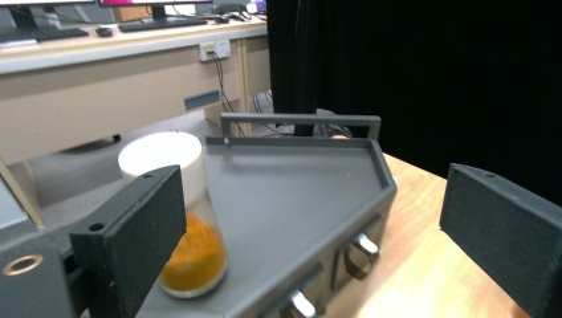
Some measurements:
distance camera point [430, 37]
1: 0.960 metres
2: 1.480 metres
3: 2.284 metres

1: 0.960 metres

Check if point [263, 106] is closer to camera than point [333, 25].
1: No
2: Yes

1: No

For this image, determine the depth of point [518, 160].
1: 1.732 metres
2: 3.607 metres
3: 0.831 metres

3: 0.831 metres

How distant is point [518, 160] from point [333, 25]?
1: 0.919 metres
2: 1.949 metres
3: 0.204 metres
4: 0.433 metres

1: 0.919 metres

